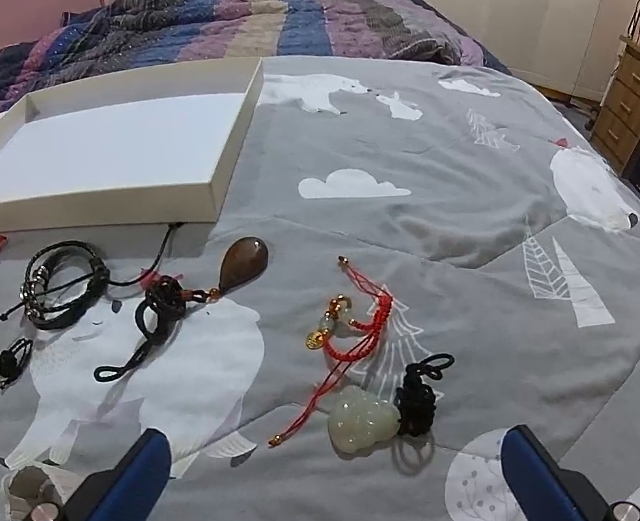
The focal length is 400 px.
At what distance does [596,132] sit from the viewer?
196.4cm

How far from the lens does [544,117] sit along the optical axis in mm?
415

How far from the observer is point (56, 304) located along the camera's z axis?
0.714 ft

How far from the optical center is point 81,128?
37.2 centimetres

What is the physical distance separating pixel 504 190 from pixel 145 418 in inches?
11.84

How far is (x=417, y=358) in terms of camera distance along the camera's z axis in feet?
0.657

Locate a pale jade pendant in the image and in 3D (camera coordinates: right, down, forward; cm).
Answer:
[362,421], at (2.0, 7.4, 17.4)

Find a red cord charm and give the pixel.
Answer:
(353, 327)

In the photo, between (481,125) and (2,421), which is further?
(481,125)

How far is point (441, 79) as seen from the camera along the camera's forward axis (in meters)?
0.456

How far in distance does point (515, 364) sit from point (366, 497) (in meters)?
0.110

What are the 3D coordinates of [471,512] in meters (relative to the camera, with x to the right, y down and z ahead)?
(0.069, 0.112, 0.146)

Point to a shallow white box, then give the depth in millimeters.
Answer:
(73, 209), 251 millimeters

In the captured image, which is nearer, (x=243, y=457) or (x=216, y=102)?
(x=243, y=457)

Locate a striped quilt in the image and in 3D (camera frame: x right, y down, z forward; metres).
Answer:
[268, 20], at (-0.204, -0.941, 1.359)

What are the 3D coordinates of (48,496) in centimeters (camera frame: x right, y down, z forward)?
(-13.3, 10.7, 13.5)

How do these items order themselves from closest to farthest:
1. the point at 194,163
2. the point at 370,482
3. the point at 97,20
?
the point at 370,482 → the point at 194,163 → the point at 97,20

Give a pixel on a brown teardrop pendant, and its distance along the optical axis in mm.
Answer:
(245, 261), 235 mm

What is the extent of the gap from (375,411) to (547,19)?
280.6 centimetres

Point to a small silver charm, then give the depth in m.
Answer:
(1,372), 0.176 m

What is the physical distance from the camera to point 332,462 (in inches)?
6.47

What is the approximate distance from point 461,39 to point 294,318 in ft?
4.522

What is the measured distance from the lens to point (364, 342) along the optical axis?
192 millimetres
